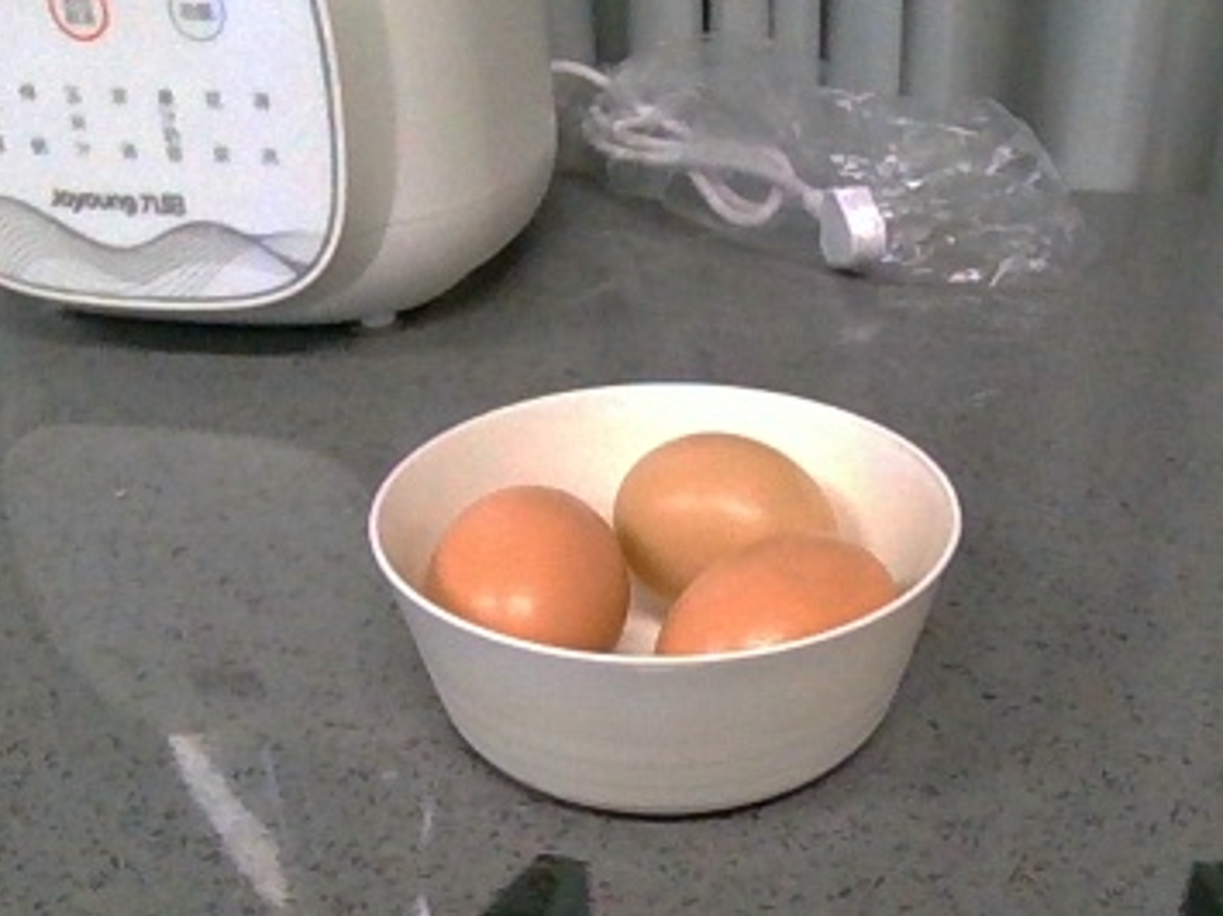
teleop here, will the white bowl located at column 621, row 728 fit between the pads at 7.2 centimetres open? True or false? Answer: false
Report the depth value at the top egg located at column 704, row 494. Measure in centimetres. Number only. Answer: 29.5
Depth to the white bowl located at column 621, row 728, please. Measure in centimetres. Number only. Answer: 24.2
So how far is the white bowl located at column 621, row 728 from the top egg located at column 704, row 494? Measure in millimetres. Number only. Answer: 70
